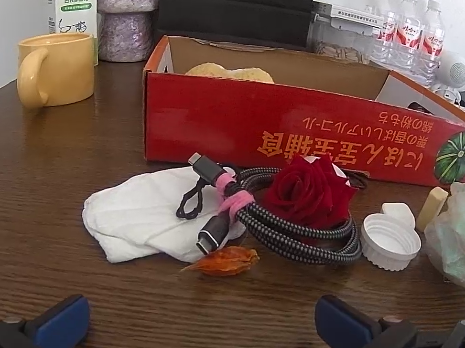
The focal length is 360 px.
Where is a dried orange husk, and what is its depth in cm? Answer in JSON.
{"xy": [224, 260], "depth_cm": 17.9}
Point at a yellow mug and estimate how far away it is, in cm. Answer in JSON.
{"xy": [58, 68], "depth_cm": 35.6}
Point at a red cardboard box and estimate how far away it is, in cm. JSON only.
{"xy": [299, 121], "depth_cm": 25.4}
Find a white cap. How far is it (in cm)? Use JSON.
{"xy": [390, 239], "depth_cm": 19.8}
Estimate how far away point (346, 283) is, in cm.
18.6
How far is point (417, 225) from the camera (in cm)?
23.7
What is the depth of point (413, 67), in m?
0.597
